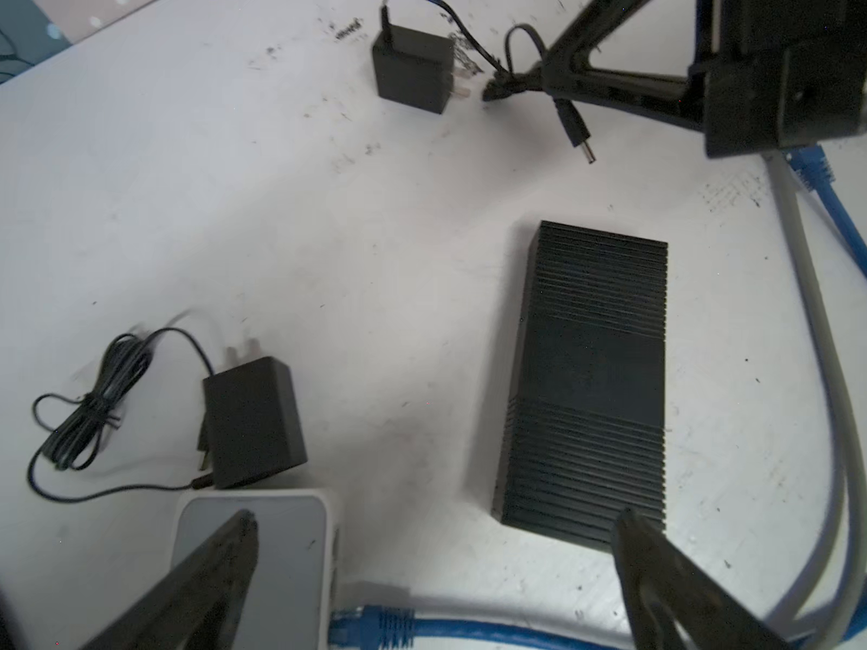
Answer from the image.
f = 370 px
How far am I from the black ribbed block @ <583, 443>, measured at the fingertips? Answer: 9.2 cm
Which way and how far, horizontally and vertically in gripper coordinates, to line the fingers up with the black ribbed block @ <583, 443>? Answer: right: 6.7 cm, down: 2.8 cm
